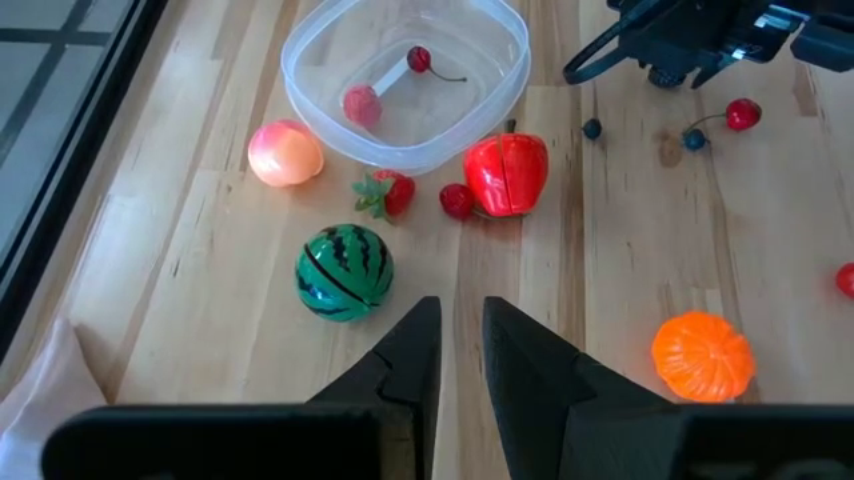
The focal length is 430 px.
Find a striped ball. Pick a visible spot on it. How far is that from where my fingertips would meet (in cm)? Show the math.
Where the fingertips would meet: pixel (470, 319), depth ~ 11.0 cm
Striped ball: pixel (344, 271), depth ~ 25.0 cm
Ahead = object depth - fingertip depth = 25.0 - 11.0 = 14.0 cm
Right of the fingertips ~ -6.0 cm
Down from the fingertips ~ -0.3 cm
Distance = sqrt(ahead**2 + right**2 + down**2) = sqrt(14.0**2 + (-6.0)**2 + (-0.3)**2) = 15.2 cm
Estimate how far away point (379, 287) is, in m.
0.264
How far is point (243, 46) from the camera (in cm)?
40.3
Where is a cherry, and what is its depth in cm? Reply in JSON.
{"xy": [419, 59], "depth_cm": 36.2}
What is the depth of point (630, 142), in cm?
33.1
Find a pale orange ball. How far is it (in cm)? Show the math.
Position in the image: (284, 152)
Edges: (251, 166), (318, 140)
Apparent size = sqrt((318 - 251)**2 + (166 - 140)**2) = 72 px
Real size ~ 5.2 cm
Distance from the camera = focal length * real size / apparent size = 430 * 5.2 / 72 = 31.1 cm
